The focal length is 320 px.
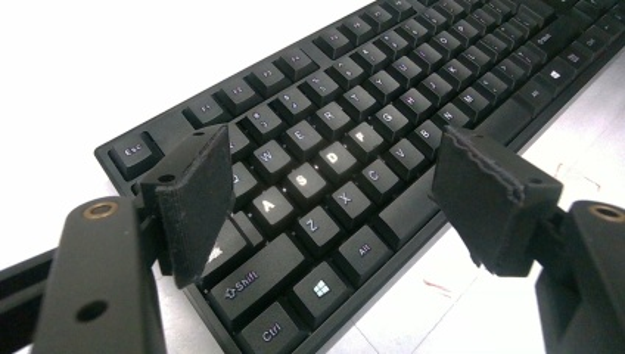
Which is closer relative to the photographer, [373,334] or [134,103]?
[373,334]

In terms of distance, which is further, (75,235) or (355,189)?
(355,189)

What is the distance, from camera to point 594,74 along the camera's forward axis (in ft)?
0.657

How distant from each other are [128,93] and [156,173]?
0.131 meters

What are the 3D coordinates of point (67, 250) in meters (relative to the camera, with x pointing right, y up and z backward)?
(-0.047, -0.014, -0.061)

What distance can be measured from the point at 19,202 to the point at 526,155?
10.40 inches

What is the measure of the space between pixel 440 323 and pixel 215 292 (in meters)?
0.095

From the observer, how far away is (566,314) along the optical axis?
0.203 feet

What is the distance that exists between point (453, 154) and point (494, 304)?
8.9cm

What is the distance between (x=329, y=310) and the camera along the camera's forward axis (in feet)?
0.398

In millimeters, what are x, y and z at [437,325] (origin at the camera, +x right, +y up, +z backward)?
(54, -64, -137)

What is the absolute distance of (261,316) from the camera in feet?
0.384

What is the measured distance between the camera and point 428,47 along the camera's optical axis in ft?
0.616

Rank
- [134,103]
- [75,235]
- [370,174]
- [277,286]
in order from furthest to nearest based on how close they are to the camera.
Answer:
[134,103] > [370,174] > [277,286] > [75,235]

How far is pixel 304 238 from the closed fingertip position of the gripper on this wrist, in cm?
4.0

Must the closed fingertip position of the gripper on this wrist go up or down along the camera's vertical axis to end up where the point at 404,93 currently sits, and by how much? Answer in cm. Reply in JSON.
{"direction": "up", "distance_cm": 4.0}

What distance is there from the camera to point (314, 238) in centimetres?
13.1

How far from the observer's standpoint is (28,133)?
0.164 m

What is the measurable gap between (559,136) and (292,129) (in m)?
0.165

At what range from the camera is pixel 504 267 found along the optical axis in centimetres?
8.0

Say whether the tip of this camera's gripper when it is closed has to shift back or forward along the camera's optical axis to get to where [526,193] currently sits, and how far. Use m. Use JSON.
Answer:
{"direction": "back", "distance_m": 0.036}

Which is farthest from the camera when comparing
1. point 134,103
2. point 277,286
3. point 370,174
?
point 134,103

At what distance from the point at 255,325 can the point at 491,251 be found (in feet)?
0.270

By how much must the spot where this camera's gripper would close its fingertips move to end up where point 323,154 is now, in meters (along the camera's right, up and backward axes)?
(0.000, 0.006, -0.041)

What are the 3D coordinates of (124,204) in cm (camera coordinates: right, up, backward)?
(-4.4, -0.6, -7.4)

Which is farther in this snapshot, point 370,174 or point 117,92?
point 117,92

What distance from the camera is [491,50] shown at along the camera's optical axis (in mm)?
193
